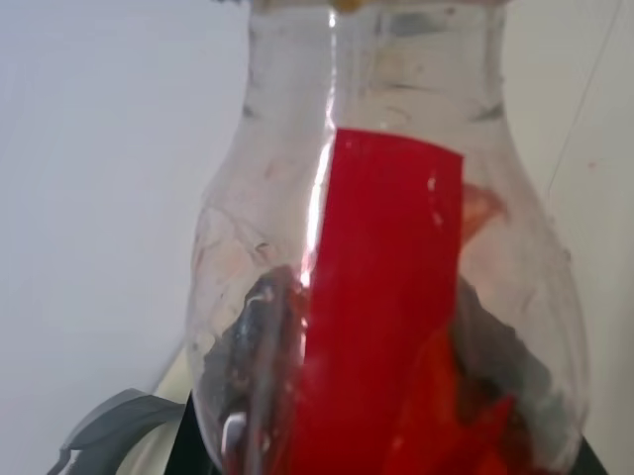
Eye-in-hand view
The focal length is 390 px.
Looking at the spot at pixel x=123, y=211 and the spot at pixel x=503, y=446, the camera sits closer to the spot at pixel x=503, y=446.
Seen from the camera, of the spot at pixel x=79, y=97 and the spot at pixel x=499, y=441 the further one is the spot at pixel x=79, y=97.
In this image, the depth of the spot at pixel x=190, y=93 is roughly 45.0 centimeters.
